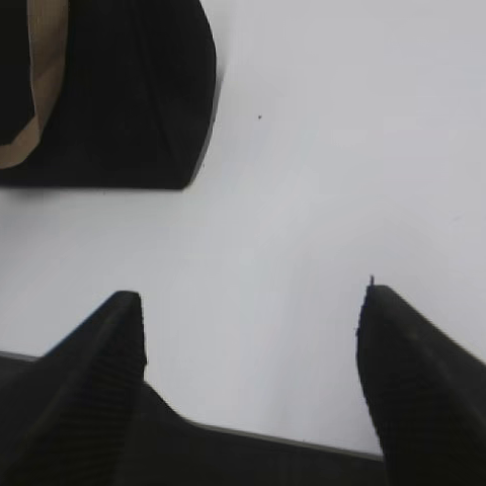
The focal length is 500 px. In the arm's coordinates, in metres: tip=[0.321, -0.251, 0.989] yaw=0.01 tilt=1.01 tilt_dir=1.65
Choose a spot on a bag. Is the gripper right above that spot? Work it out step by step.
Bag: at (124, 91)
Spot straight below the gripper: (285, 461)
Gap right in the picture ≈ -0.098 m
Gap up in the picture ≈ 0.223 m
Picture right, in the arm's axes = (cos(yaw), sin(yaw)) = (cos(0.01), sin(0.01)) = (1.000, 0.010)
Picture up, in the arm's axes = (-sin(yaw), cos(yaw)) = (-0.010, 1.000)
Move = gap right * picture right + gap up * picture up = -0.098 * (1.000, 0.010) + 0.223 * (-0.010, 1.000) = (-0.100, 0.222) m
Goal = tip + move = (0.321, -0.251) + (-0.100, 0.222) = (0.221, -0.029) m
Length of the move = sqrt((-0.100)^2 + 0.222^2) = 0.243 m
Lined up (within 0.02 m)? 0.243 >= 0.02, so no
